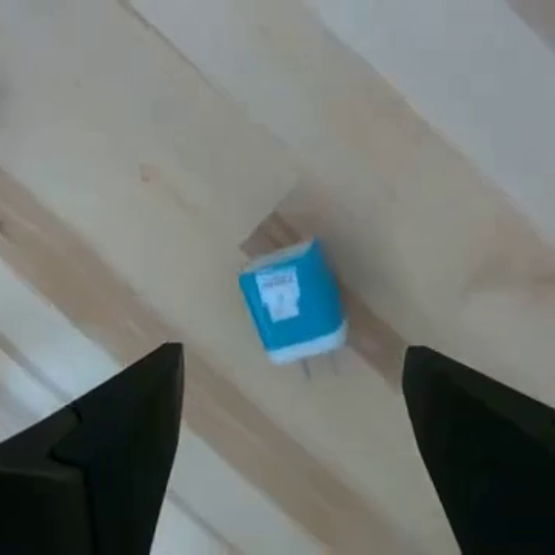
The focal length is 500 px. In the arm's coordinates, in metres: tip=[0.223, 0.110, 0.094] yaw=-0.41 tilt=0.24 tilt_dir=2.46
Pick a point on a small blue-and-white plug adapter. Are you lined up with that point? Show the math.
Small blue-and-white plug adapter: at (290, 301)
Where the gripper would land: (331, 265)
Error right in the image ≈ -0.013 m
Error up in the image ≈ -0.012 m
Image right, in the arm's axes = (cos(yaw), sin(yaw)) = (cos(-0.41), sin(-0.41)) = (0.917, -0.399)
Image up, in the arm's axes = (-sin(yaw), cos(yaw)) = (0.399, 0.917)
Move = error right * image right + error up * image up = -0.013 * (0.917, -0.399) + (-0.012) * (0.399, 0.917) = (-0.017, -0.006) m
Goal = tip + move = (0.223, 0.110) + (-0.017, -0.006) = (0.206, 0.104) m
Distance to move = sqrt((-0.017)^2 + (-0.006)^2) = 0.018 m
Lined up (within 0.02 m)? 0.018 < 0.02, so yes
